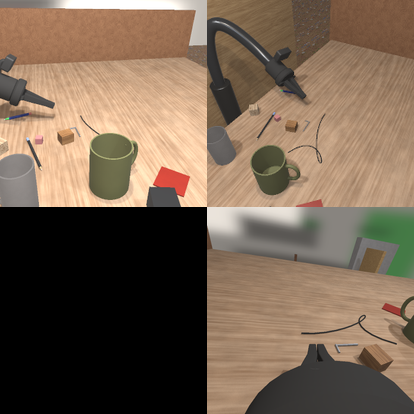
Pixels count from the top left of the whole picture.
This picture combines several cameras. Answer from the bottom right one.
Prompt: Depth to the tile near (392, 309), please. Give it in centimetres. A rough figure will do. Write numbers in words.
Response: forty-three centimetres

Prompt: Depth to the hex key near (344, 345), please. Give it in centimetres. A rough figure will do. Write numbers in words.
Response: twenty-five centimetres

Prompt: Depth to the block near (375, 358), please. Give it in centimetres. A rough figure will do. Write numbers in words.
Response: twenty centimetres

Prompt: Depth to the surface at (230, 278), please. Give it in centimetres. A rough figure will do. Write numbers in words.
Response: forty-four centimetres

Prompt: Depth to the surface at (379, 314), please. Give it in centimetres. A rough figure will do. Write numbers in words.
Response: thirty-nine centimetres

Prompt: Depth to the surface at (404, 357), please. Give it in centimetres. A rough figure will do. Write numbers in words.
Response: twenty-five centimetres

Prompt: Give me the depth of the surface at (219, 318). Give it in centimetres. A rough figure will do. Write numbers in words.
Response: twenty-six centimetres

